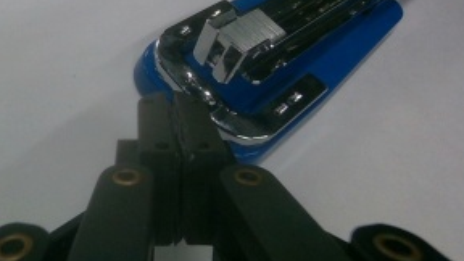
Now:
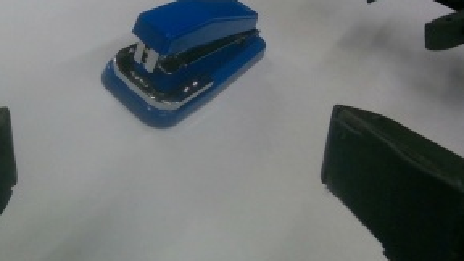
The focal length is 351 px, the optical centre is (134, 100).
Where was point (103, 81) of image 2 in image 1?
[137, 81]
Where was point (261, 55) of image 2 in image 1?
[394, 30]
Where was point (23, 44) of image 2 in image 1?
[9, 15]
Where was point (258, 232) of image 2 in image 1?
out of view
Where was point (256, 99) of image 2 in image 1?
[389, 109]
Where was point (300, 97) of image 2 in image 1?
[460, 104]
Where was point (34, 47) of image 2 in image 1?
[27, 20]
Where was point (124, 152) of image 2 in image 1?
hidden
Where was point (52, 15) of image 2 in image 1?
out of view
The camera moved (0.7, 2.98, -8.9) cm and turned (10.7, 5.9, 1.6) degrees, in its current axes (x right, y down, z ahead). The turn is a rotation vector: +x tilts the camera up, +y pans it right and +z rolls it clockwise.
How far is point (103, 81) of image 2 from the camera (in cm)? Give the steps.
Same point in image 1: (137, 81)
Lens distortion: small
Without the rotation = (137, 81) rotated by (-10.7, -5.9, -1.6) degrees = (101, 147)
Disparity in y = 147 - 81 = 66 px
Pixels from centre = 147 - 100 = 47 px
Depth = (focal length × move down - pixels from centre × move ahead) / disparity = (351 × 2.98 - 47 × (-8.9)) / 66 = (1045.98 - (-418.3)) / 66 = 1464.28 / 66 = 22.2 cm
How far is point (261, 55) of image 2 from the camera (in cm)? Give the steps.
Same point in image 1: (394, 30)
Lens distortion: small
Without the rotation = (394, 30) rotated by (-10.7, -5.9, -1.6) degrees = (336, 93)
Disparity in x = 336 - 261 = 75 px
Pixels from centre = 336 - 134 = 202 px
Depth = (focal length × move right - pixels from centre × move ahead) / disparity = (351 × 0.7 - 202 × (-8.9)) / 75 = (245.7 - (-1797.8)) / 75 = 2043.5 / 75 = 27.2 cm
